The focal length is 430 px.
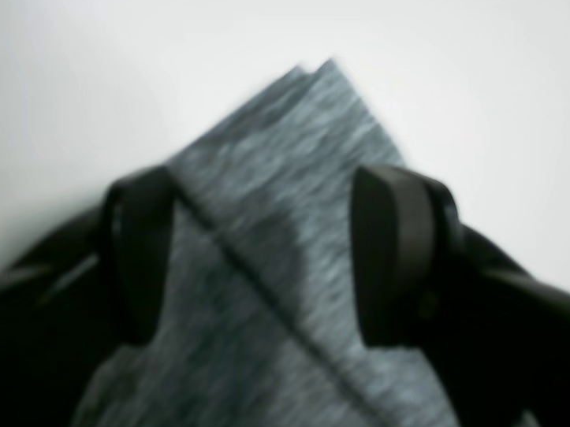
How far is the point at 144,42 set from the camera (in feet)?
0.461

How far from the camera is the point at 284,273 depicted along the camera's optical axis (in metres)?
0.142

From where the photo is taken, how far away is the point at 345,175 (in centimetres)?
15.8

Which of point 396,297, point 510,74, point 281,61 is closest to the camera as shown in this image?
point 396,297

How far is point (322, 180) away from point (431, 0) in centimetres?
10.7

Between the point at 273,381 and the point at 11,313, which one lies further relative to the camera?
the point at 273,381

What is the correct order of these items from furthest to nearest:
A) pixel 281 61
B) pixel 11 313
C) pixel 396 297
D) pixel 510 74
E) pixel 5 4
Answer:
pixel 510 74
pixel 281 61
pixel 5 4
pixel 396 297
pixel 11 313

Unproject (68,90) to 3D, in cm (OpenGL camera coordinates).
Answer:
(-6.6, 3.8, -12.8)

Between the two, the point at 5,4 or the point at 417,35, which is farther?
the point at 417,35

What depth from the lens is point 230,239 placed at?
13.7cm

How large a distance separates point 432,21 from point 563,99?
0.081 meters

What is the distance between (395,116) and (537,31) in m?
0.108

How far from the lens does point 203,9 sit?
151 millimetres

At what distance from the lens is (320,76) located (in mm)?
164

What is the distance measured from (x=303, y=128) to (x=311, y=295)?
0.195 feet

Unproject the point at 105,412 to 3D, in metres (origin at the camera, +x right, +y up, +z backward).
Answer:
(-0.050, -0.055, -0.115)

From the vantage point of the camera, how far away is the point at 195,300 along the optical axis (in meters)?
0.132

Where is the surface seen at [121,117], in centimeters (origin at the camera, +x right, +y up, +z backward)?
(-5.1, 3.0, -13.3)

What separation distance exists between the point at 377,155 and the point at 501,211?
64 mm

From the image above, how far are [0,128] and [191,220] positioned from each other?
0.060 metres

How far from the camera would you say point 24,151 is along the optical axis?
0.120 m

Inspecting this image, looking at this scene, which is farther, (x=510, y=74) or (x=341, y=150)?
(x=510, y=74)

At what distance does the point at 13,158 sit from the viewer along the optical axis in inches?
4.68
